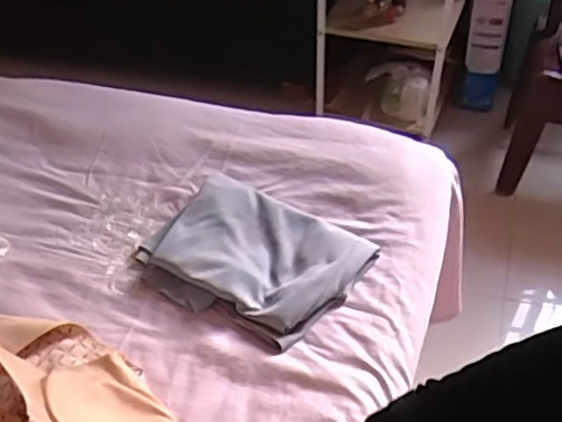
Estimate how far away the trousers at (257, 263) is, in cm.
80.3
